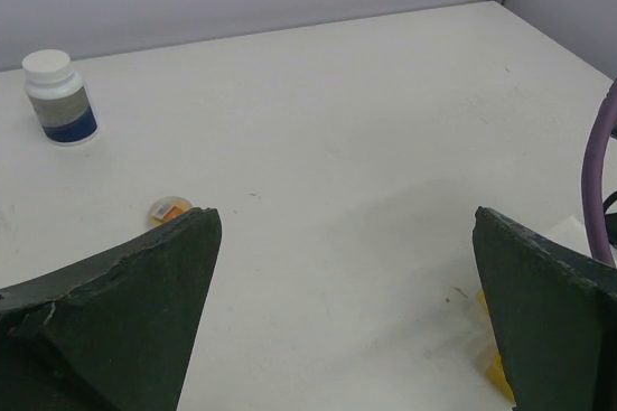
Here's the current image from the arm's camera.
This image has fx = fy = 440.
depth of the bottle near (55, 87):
16.0 inches
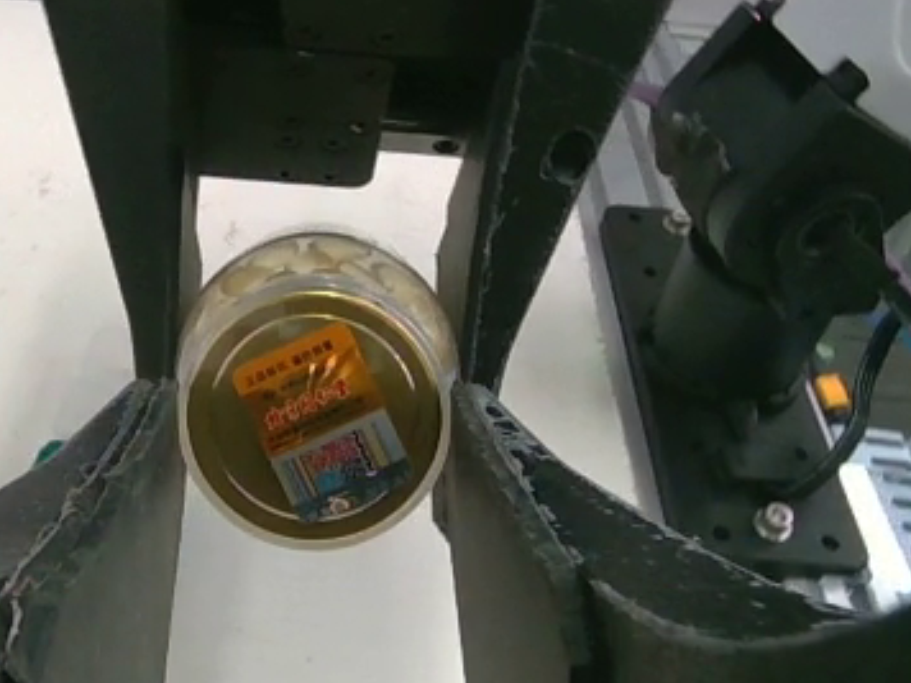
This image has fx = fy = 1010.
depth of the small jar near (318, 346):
5.7 inches
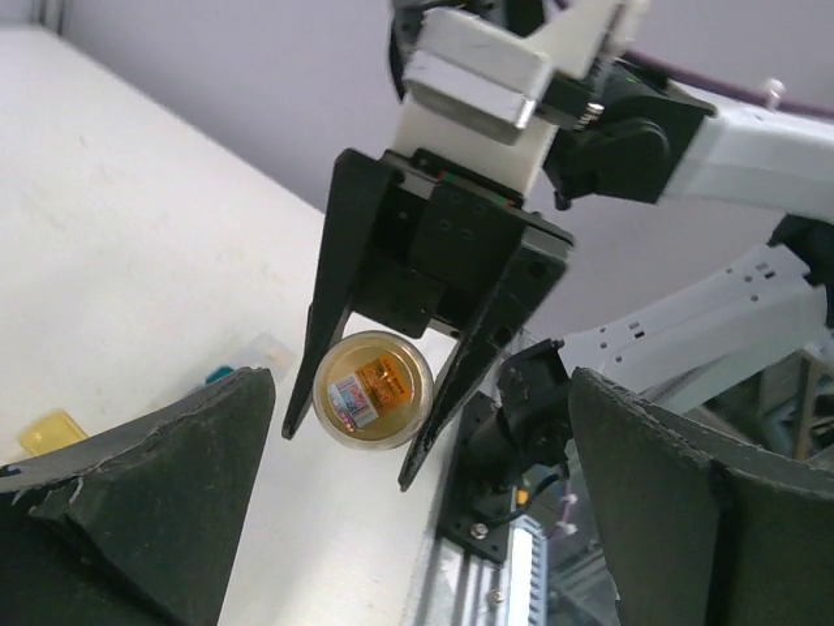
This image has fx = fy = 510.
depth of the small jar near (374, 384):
7.0 inches
